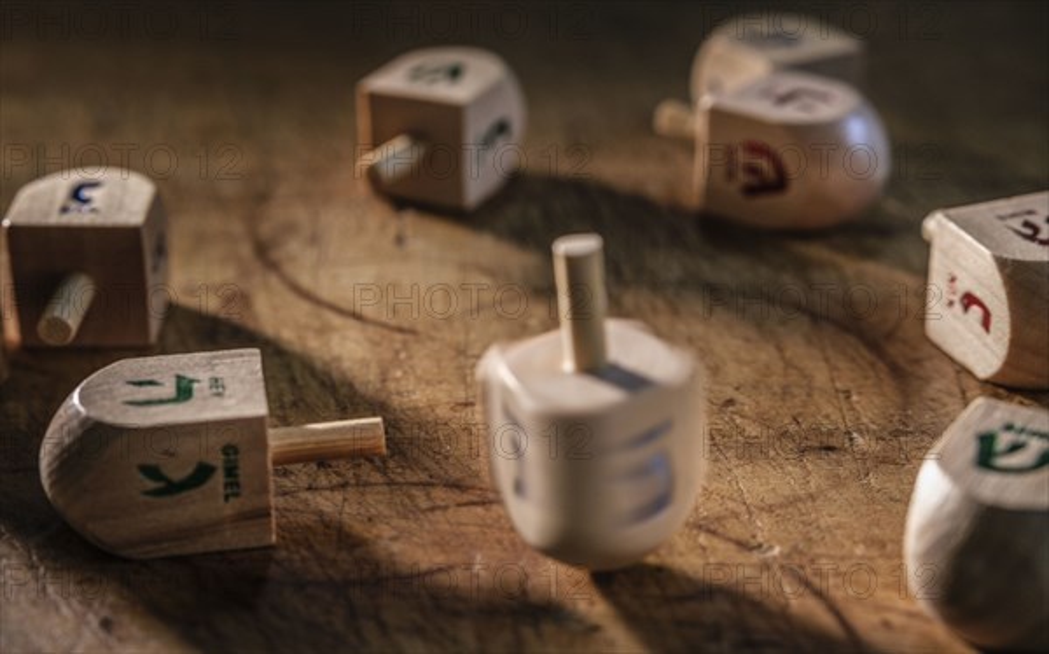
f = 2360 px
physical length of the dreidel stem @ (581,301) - 1.7 centimeters.
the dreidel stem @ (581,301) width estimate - 0.6 centimeters.
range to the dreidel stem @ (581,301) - 29.7 centimeters.
